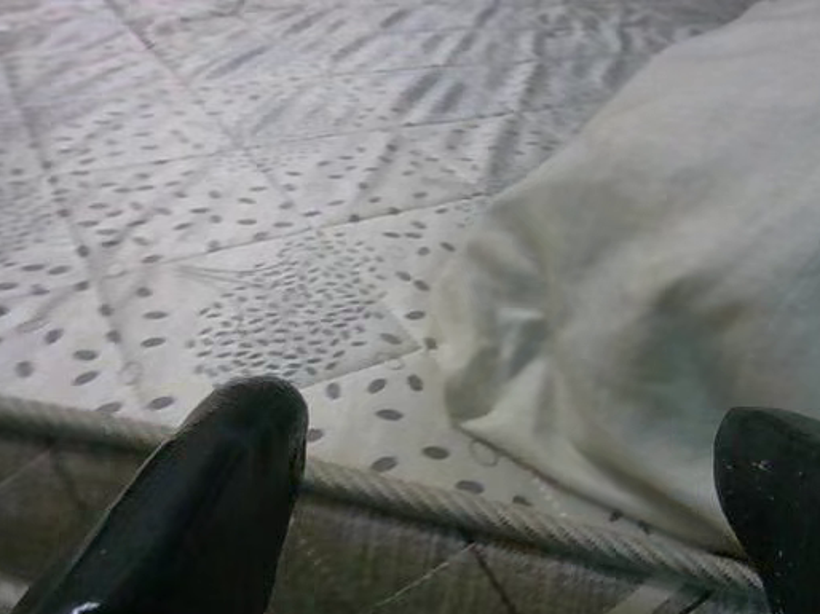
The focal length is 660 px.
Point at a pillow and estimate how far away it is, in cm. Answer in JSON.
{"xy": [752, 235], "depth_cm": 15.9}
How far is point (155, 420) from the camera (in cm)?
21.5
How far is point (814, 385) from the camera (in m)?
0.155
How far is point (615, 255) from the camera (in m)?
0.186
